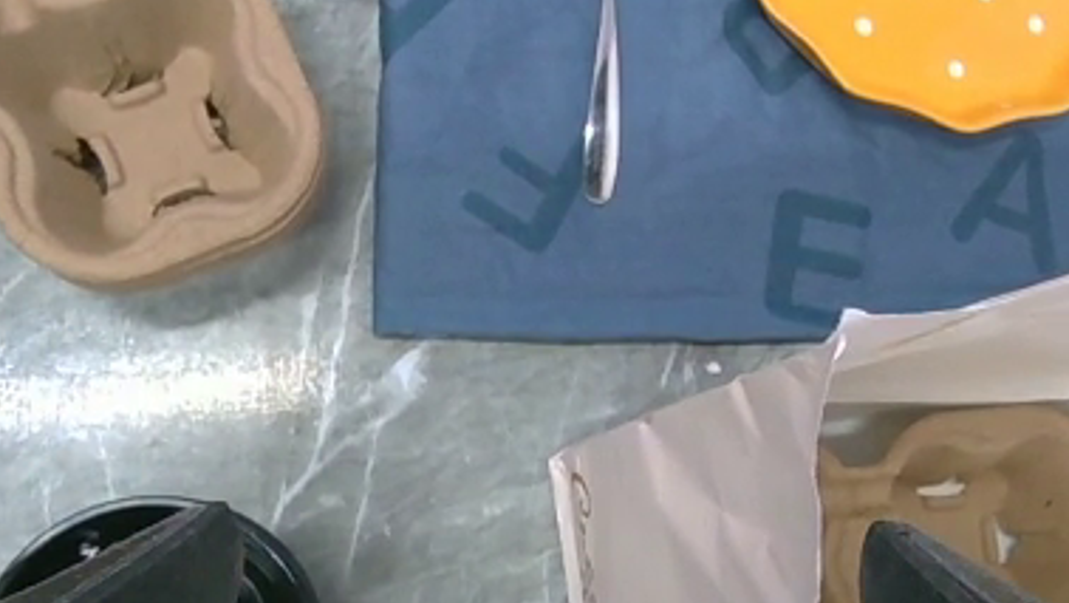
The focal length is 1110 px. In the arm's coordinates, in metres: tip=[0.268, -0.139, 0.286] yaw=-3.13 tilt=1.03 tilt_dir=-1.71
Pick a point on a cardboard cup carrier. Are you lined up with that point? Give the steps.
Cardboard cup carrier: at (977, 527)
Spot straight below the gripper: (402, 542)
Gap right in the image ≈ 0.229 m
Gap up in the image ≈ 0.008 m
Image right, in the arm's axes = (cos(yaw), sin(yaw)) = (cos(-3.13), sin(-3.13)) = (-1.000, -0.012)
Image up, in the arm's axes = (-sin(yaw), cos(yaw)) = (0.012, -1.000)
Move = gap right * image right + gap up * image up = 0.229 * (-1.000, -0.012) + 0.008 * (0.012, -1.000) = (-0.229, -0.011) m
New position = tip + move = (0.268, -0.139) + (-0.229, -0.011) = (0.039, -0.150) m
Distance to move = sqrt((-0.229)^2 + (-0.011)^2) = 0.229 m
Lined up (within 0.02 m)? 0.229 >= 0.02, so no
